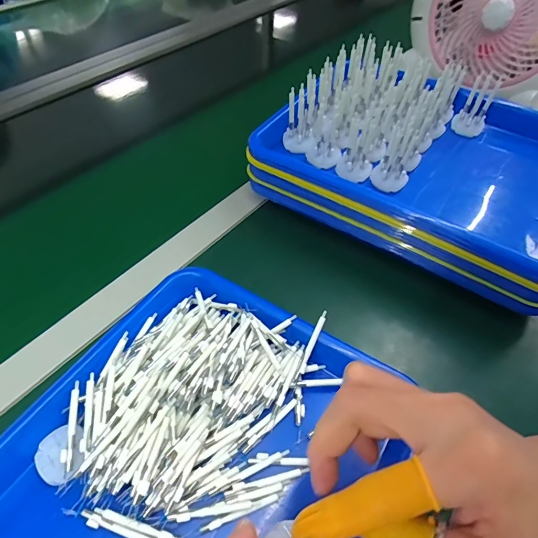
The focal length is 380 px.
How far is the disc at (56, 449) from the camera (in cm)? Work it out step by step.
Endpoints: (59, 427), (59, 486)
Actual size: about 4.1 cm
Apparent size = 486 - 427 = 59 px
Distance from the camera = focal length * actual size / apparent size = 380 * 4.1 / 59 = 26.4 cm
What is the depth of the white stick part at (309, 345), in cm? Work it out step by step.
Endpoints: (325, 310), (297, 379)
Actual size: about 6.1 cm
Apparent size = sqrt((325 - 297)^2 + (379 - 310)^2) = 74 px
Distance from the camera = focal length * actual size / apparent size = 380 * 6.1 / 74 = 31.3 cm
